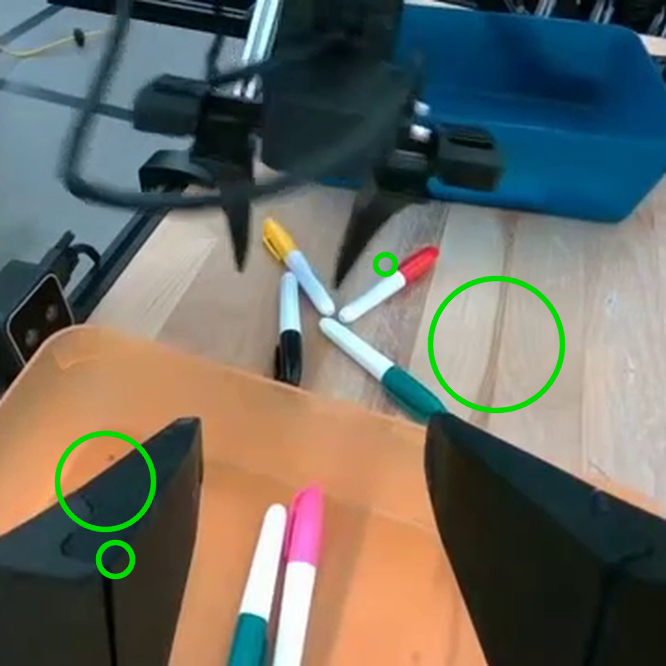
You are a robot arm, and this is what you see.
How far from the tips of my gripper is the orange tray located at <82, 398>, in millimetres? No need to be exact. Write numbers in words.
one hundred ninety-six millimetres

